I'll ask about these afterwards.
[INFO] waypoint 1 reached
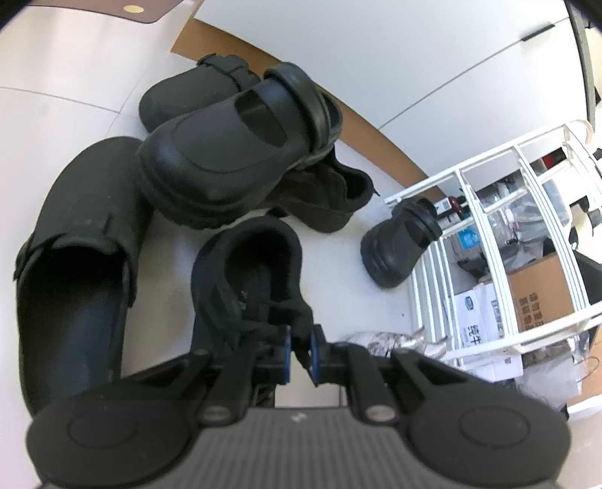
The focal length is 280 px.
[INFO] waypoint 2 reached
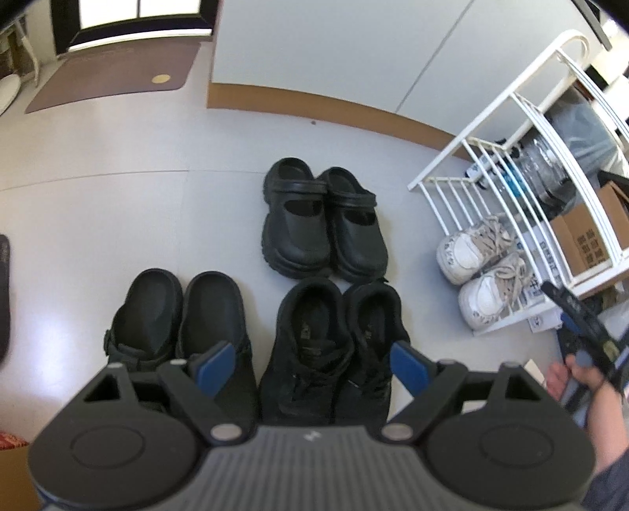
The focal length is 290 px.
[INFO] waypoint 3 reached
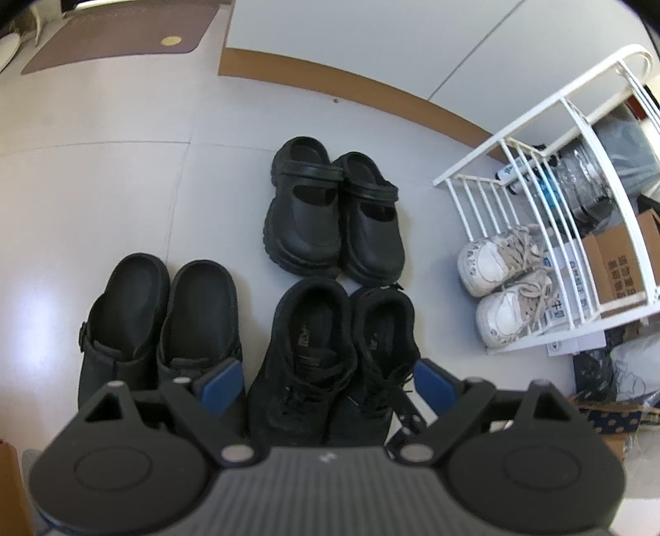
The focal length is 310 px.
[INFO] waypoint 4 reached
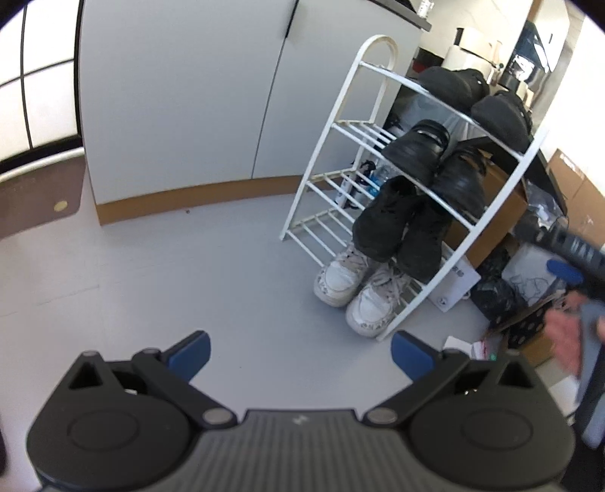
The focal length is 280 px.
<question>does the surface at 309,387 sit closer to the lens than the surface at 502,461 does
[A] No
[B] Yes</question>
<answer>A</answer>
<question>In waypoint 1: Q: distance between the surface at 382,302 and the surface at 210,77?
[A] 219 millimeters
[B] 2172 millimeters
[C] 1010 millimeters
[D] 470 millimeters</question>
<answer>D</answer>
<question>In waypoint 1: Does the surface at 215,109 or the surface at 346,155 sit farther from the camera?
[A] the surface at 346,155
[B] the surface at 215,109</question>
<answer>A</answer>
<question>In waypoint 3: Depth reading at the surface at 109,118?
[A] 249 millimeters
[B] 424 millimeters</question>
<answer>B</answer>
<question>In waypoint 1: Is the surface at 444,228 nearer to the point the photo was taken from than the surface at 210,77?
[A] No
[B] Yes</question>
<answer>A</answer>
